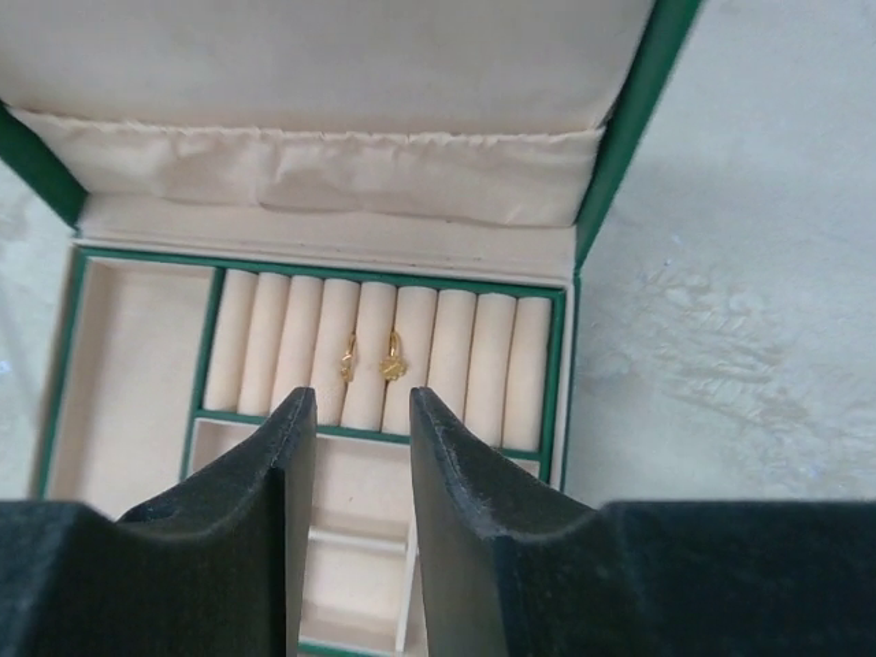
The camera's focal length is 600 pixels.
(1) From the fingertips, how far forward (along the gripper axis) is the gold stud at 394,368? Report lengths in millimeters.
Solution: That'd be 61mm.
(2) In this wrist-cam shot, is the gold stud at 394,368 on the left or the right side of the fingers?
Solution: Right!
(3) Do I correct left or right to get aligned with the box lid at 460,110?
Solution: Right for the box lid.
